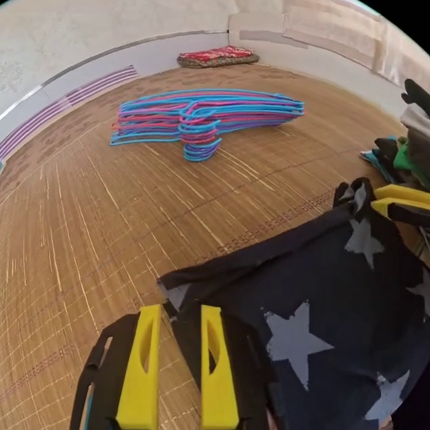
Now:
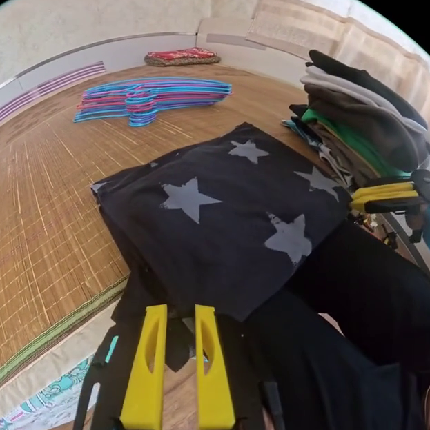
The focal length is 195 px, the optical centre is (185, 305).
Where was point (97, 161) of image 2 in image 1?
[152, 222]
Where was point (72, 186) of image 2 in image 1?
[124, 266]
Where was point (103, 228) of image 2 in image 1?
[178, 356]
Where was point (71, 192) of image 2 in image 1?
[124, 277]
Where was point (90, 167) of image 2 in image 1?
[144, 233]
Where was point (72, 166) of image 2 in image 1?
[119, 226]
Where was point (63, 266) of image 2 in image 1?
hidden
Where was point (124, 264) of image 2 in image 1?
hidden
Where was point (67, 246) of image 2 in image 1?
hidden
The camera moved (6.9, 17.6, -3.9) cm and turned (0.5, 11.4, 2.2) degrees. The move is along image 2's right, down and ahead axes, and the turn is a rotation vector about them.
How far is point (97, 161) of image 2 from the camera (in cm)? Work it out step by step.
Same point in image 1: (152, 222)
Lens distortion: too large to triangulate
Depth by eye ≈ 32.0 cm
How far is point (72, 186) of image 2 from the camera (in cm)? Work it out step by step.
Same point in image 1: (124, 266)
Lens distortion: too large to triangulate
Depth by eye ≈ 29.8 cm
